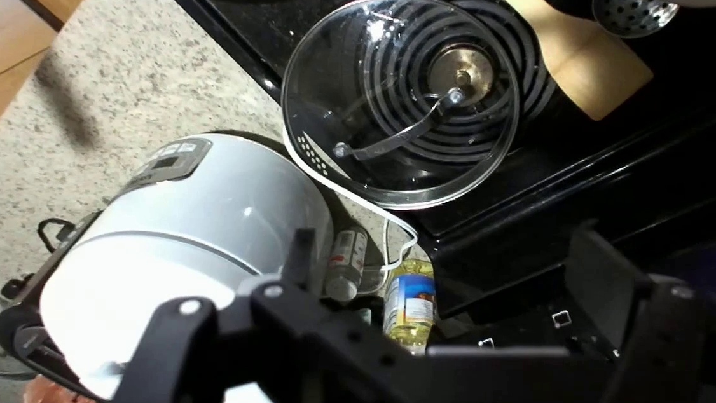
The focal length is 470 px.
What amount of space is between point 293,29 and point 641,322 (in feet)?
1.359

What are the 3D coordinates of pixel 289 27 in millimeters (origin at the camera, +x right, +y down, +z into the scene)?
(-65, -167, 443)

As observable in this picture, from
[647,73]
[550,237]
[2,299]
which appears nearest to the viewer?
[647,73]

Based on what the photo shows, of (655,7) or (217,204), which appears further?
(217,204)

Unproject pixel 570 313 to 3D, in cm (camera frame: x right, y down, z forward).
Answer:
(18.1, 9.5, 40.3)

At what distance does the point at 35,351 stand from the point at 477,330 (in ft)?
1.891

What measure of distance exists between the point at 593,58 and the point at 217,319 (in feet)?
1.375

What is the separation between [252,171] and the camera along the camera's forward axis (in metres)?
0.505

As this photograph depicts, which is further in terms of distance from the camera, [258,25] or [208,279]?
[258,25]

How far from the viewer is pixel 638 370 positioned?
0.268 ft

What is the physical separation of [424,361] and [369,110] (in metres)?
0.420

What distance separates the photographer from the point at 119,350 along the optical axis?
46.5 centimetres

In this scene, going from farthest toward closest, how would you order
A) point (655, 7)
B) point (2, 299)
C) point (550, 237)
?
point (2, 299)
point (550, 237)
point (655, 7)

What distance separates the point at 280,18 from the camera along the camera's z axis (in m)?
0.438

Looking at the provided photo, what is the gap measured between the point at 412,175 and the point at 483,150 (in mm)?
84

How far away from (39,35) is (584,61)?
4.498ft

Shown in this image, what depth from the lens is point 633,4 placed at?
1.237ft

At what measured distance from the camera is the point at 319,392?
99mm

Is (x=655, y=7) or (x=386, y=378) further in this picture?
(x=655, y=7)

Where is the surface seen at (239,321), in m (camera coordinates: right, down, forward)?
(-0.029, 0.029, 0.112)

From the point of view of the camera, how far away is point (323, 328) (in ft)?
0.310

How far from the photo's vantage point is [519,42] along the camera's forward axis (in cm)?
42.1

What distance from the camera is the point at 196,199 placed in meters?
0.453
